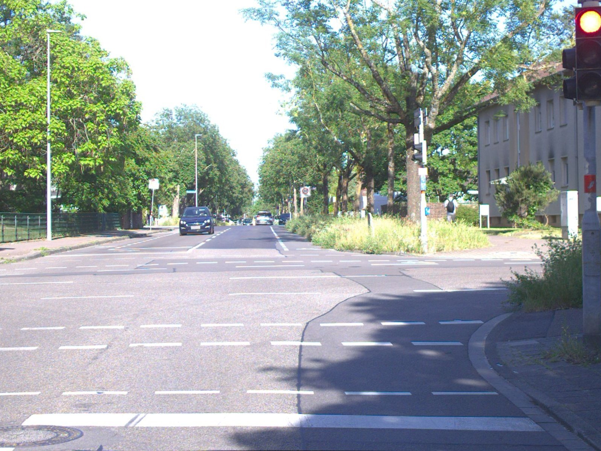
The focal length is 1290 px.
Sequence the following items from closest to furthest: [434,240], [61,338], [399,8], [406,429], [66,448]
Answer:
[66,448] → [406,429] → [61,338] → [434,240] → [399,8]

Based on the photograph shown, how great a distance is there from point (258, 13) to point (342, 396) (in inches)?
1242

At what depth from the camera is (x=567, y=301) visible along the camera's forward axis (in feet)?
51.6

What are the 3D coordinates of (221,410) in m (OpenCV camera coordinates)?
(-0.57, 1.32, 9.22)

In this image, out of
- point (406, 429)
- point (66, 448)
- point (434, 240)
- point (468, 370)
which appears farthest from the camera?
point (434, 240)

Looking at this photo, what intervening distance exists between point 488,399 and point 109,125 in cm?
4592

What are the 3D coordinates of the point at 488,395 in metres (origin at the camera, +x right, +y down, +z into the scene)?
(1.47, 1.32, 10.10)

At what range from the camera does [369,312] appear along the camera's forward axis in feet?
55.1

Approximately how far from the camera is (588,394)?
9.84 m

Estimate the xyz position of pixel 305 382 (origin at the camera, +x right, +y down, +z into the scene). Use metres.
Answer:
(0.04, 1.29, 10.69)

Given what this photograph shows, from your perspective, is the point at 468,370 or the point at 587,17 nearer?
the point at 468,370

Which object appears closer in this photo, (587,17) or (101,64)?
(587,17)

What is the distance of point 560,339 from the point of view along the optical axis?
13197 mm

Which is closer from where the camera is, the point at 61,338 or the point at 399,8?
the point at 61,338

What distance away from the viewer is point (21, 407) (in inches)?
370

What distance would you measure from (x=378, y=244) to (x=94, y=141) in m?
23.0

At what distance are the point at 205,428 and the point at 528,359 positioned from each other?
4.42m

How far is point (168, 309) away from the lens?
17617mm

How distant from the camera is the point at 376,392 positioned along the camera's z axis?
33.2 feet

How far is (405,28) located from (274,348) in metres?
29.7

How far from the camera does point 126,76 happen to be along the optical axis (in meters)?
53.9

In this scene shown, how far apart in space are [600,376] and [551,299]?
17.4ft

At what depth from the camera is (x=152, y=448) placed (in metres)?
7.85
